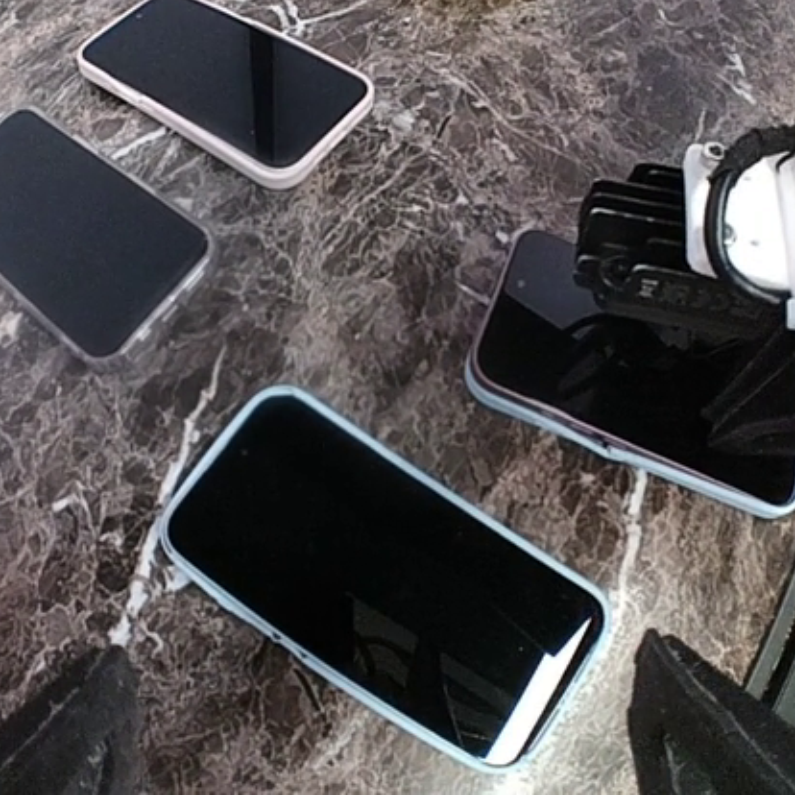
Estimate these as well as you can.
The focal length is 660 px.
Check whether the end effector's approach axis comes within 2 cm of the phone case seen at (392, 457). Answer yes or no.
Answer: no
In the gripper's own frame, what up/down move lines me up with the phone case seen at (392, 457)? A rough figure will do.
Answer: 4 cm down
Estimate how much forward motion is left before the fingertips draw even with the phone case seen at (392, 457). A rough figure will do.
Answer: approx. 13 cm
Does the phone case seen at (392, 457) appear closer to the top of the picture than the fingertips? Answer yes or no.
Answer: yes
